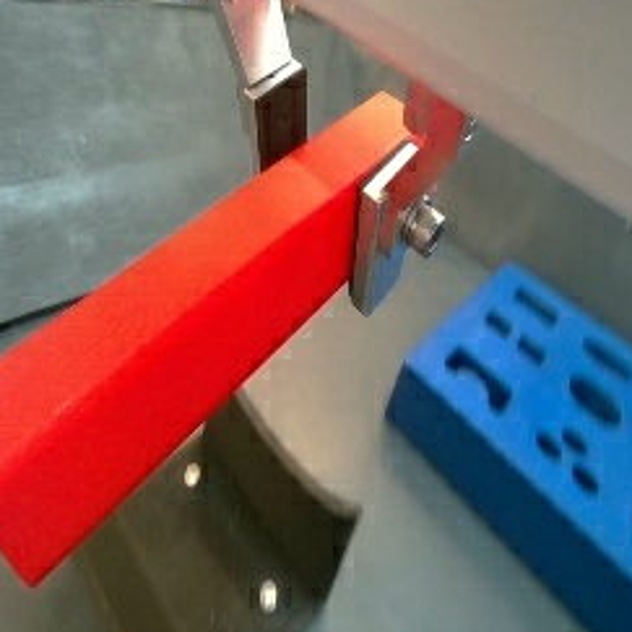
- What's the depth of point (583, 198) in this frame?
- 19 inches
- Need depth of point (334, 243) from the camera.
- 5 inches
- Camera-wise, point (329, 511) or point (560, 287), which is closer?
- point (329, 511)
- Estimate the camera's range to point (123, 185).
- 15 inches
